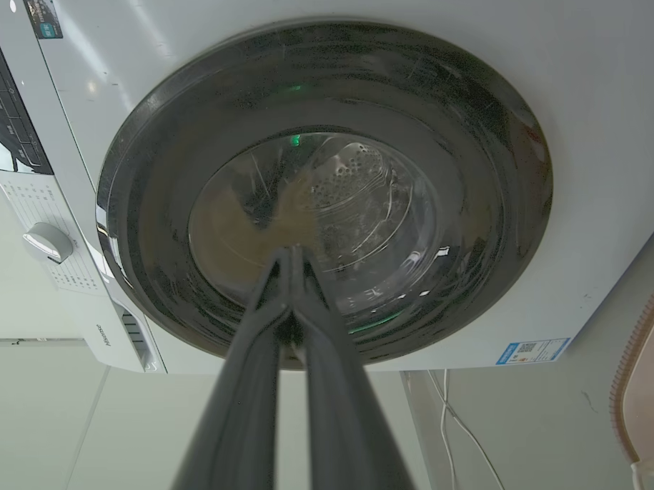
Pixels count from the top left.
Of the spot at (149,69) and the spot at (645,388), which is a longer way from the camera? The spot at (645,388)
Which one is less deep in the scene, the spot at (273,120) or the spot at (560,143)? The spot at (273,120)
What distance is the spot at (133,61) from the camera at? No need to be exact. 12 inches
